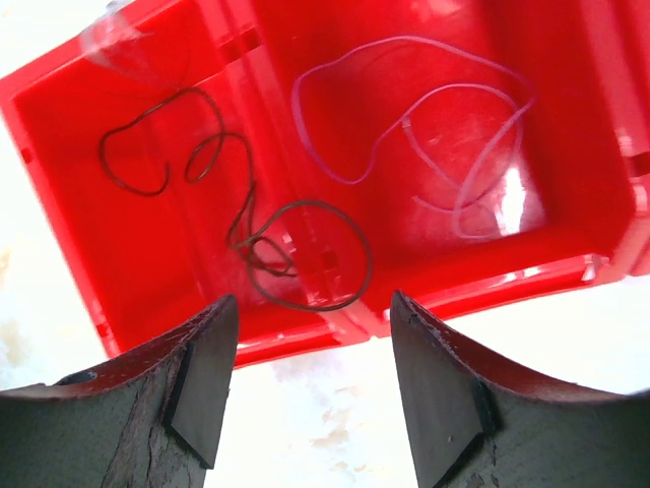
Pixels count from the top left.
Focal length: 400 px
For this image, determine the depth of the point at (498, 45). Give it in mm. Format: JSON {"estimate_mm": 193}
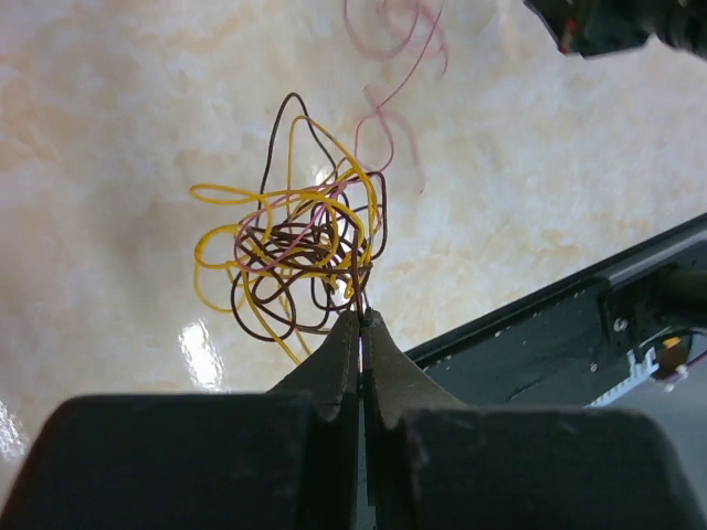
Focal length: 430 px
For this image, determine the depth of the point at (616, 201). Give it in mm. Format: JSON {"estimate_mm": 432}
